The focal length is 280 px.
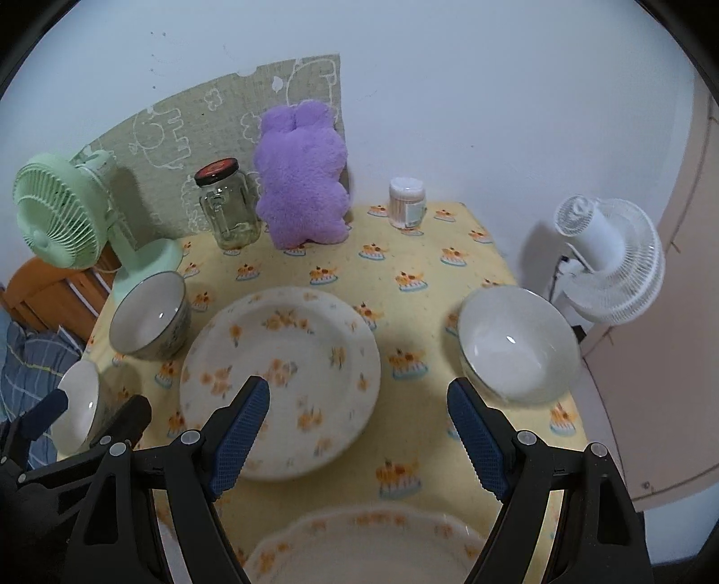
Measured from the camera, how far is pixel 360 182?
451 mm

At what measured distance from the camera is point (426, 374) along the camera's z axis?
0.269 m

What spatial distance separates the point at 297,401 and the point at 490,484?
0.719 feet

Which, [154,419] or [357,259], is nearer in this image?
[154,419]

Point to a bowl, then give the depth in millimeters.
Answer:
(148, 314), 294 millimeters

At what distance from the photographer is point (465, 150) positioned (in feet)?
1.351

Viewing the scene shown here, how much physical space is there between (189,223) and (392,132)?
1.357ft

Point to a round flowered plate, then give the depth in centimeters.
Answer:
[281, 379], 27.2 centimeters

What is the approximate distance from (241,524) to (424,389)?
0.222 metres

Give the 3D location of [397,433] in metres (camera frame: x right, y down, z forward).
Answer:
(0.036, 0.114, 0.233)

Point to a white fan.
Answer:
[611, 264]

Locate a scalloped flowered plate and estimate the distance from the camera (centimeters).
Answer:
(364, 545), 15.4 centimeters

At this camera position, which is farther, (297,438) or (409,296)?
(409,296)

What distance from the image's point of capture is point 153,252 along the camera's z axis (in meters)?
0.413

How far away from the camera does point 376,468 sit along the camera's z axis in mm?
213

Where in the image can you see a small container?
[406,201]

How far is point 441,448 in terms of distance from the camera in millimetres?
219

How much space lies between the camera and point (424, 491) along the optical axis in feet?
0.641

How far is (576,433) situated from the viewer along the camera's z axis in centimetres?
20.3

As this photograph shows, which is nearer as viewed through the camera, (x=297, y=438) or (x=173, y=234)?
(x=297, y=438)

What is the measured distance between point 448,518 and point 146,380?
1.200ft

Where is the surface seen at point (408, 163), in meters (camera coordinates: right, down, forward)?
(0.088, -0.252, 0.430)
